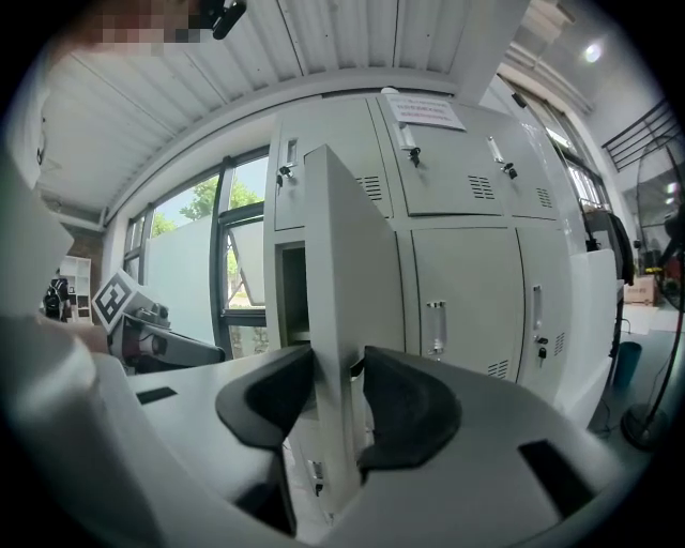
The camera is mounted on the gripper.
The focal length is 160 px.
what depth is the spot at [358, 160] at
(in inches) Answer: 13.2 in from the camera.
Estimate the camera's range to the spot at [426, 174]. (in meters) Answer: Maybe 0.308 m.
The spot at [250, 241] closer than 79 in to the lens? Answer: yes
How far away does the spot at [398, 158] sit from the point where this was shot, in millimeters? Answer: It's roughly 317 mm from the lens.
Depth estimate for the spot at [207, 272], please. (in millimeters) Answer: The camera is 1261 mm from the spot at [207, 272].
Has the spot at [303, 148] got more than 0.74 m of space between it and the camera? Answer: no
